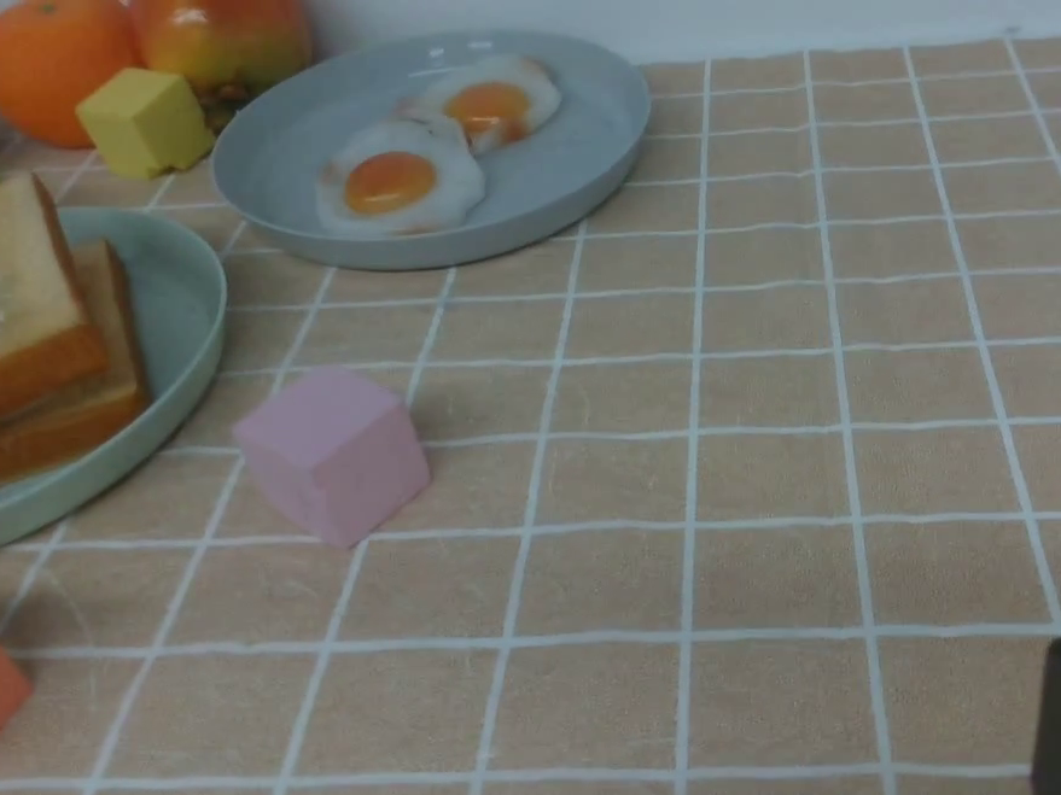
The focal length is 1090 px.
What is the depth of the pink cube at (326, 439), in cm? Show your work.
Real span ≈ 4.8 cm
Endpoints: (284, 387), (389, 517)
Apparent span = √((389 - 284)² + (517 - 387)²) = 167 px
Depth = focal length × real span / apparent span = 1090 × 4.8 / 167 = 31.3 cm
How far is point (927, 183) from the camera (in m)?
0.442
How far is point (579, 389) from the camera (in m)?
0.365
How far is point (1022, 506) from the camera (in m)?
0.308
